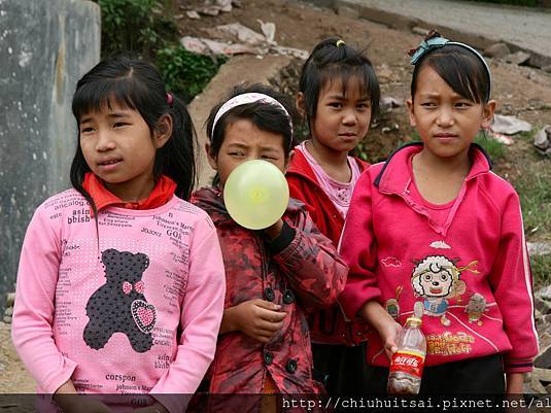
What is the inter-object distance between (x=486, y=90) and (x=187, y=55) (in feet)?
20.1

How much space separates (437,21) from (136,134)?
32.9 ft

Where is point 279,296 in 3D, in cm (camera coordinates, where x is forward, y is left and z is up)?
(302, -1, -29)

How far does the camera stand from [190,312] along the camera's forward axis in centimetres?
282

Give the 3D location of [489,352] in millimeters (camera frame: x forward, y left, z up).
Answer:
(3054, -705, -481)

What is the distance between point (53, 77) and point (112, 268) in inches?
122

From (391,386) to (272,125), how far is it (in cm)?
93

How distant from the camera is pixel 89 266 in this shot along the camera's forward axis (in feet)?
8.95

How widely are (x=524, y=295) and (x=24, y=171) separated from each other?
317 centimetres

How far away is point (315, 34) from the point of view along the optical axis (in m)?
10.4

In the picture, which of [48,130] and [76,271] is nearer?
[76,271]

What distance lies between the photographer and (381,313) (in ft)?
10.3

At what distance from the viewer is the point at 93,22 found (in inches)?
246

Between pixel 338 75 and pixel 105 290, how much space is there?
1.46 meters

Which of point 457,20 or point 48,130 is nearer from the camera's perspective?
point 48,130

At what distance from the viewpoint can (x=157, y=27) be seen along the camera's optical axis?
9438mm

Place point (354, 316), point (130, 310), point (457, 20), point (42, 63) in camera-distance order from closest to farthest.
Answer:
point (130, 310), point (354, 316), point (42, 63), point (457, 20)

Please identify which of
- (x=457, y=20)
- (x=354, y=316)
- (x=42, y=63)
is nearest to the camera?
(x=354, y=316)

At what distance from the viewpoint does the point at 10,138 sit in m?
5.18

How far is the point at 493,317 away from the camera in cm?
310

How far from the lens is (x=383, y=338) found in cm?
307

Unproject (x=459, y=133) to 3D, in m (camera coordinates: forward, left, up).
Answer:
(3.16, -0.63, 0.25)

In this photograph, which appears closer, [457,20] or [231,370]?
[231,370]
